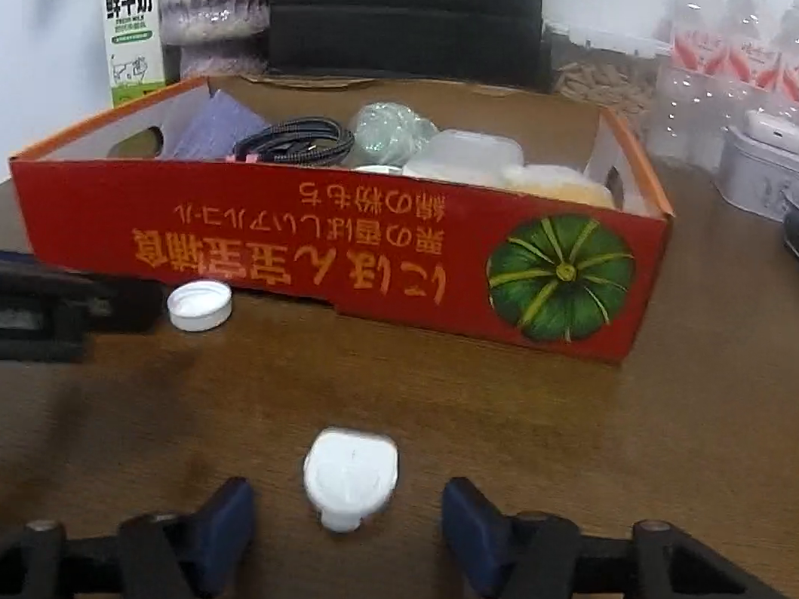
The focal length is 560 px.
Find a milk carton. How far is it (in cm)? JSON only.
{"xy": [131, 32], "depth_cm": 52.5}
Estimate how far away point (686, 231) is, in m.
0.347
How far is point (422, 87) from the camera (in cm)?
39.5
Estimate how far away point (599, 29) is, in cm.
46.2
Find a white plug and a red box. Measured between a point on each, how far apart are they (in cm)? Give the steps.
White plug: at (350, 477), depth ≈ 16.7 cm
Red box: at (273, 259), depth ≈ 24.7 cm
Gap across the image ≈ 8.7 cm
Depth gap = 24.7 − 16.7 = 8.0 cm
Distance = √(gap across the image² + depth gap²) = √(8.7² + 8.0²) = 11.8 cm
